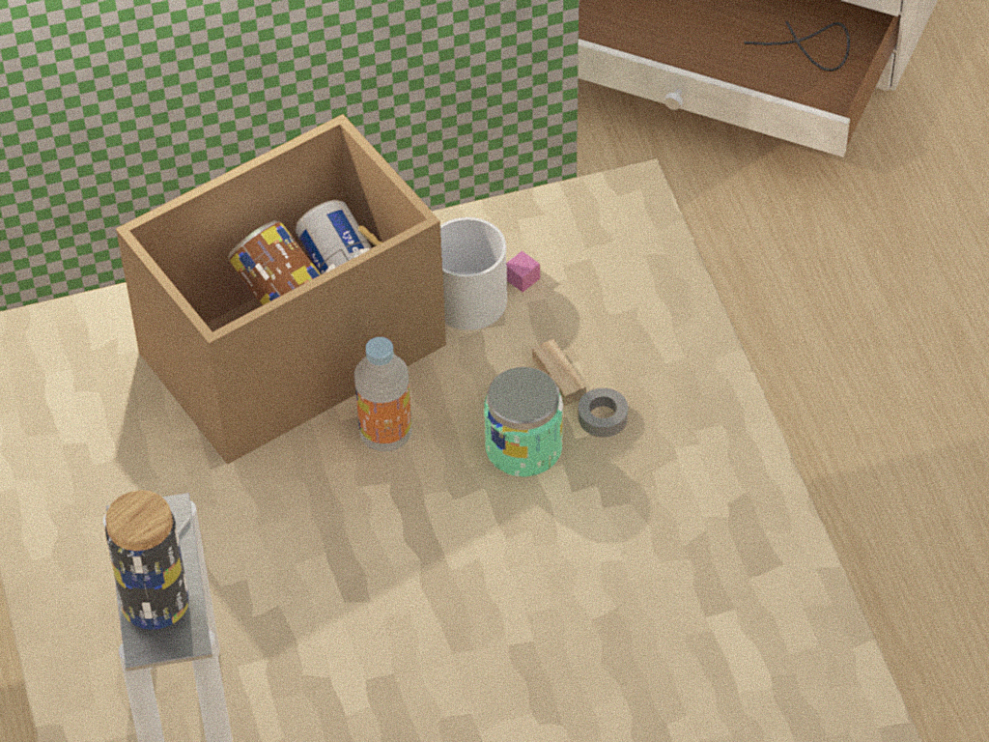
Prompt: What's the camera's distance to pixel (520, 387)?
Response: 313 cm

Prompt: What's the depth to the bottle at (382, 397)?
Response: 313 cm

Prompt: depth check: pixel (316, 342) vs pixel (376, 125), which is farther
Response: pixel (376, 125)

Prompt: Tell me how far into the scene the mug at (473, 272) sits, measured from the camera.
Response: 337 cm

